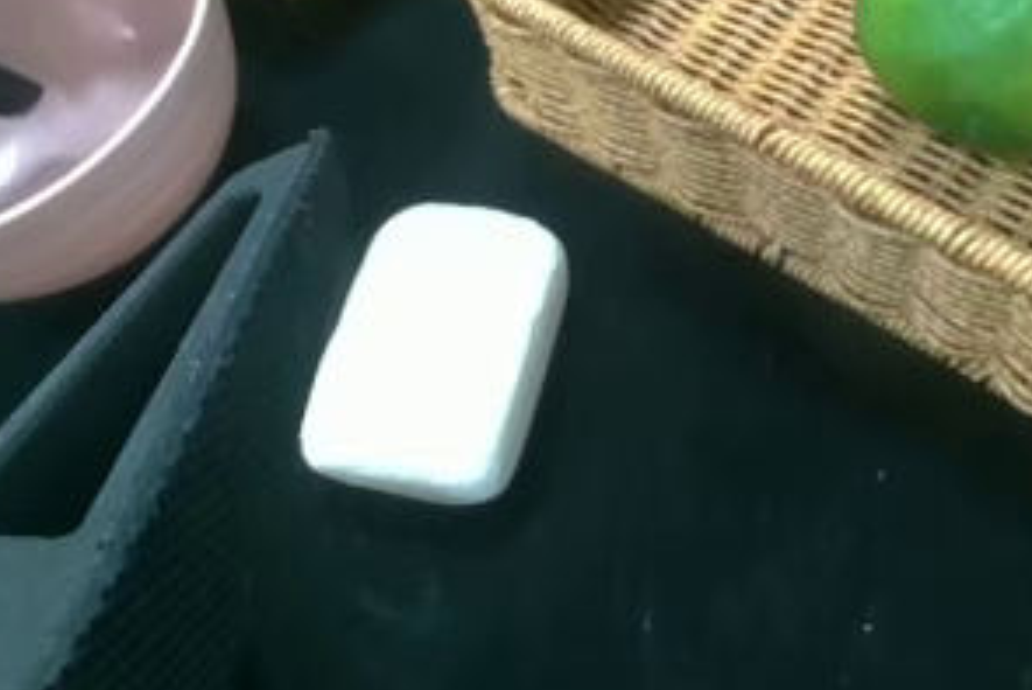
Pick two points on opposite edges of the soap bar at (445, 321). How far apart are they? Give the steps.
Physical size ≈ 8.7 cm
Opposite edges: (396, 495), (478, 209)
Size in the image = √((478 − 396)² + (495 − 209)²) = 298 px
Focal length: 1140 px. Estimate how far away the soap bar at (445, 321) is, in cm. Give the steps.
Distance = focal length × physical size / size in the image = 1140 × 8.7 / 298 = 33.3 cm
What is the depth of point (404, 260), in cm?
33.8
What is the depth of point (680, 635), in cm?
29.3
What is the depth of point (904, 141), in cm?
35.9
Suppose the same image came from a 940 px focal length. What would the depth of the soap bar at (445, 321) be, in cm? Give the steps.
Distance = focal length × physical size / size in the image = 940 × 8.7 / 298 = 27.4 cm
